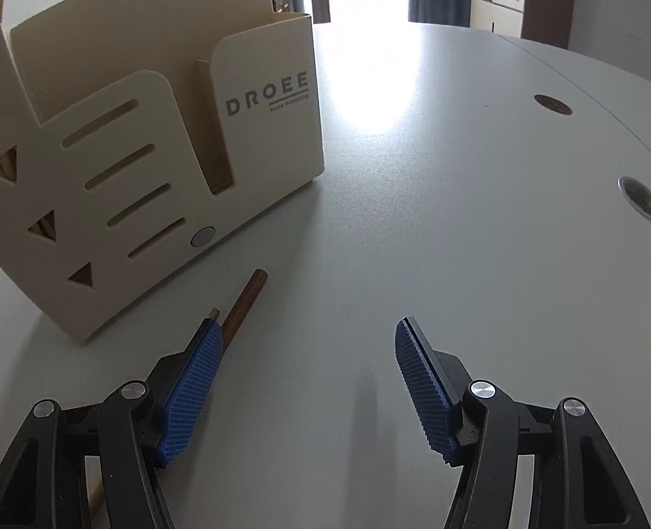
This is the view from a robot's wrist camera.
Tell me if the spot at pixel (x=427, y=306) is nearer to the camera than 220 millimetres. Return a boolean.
true
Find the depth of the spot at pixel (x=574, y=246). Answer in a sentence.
The distance between the lens and the spot at pixel (x=574, y=246) is 186 millimetres.
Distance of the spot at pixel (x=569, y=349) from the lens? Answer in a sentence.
The photo places the spot at pixel (x=569, y=349) at a depth of 143 millimetres.
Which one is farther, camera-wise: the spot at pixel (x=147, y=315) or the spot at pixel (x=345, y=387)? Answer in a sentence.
Of the spot at pixel (x=147, y=315) and the spot at pixel (x=345, y=387), the camera is farther from the spot at pixel (x=147, y=315).
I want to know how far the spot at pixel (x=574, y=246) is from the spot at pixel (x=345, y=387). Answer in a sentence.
A string stretched from the spot at pixel (x=574, y=246) to the spot at pixel (x=345, y=387) would measure 183 millimetres.
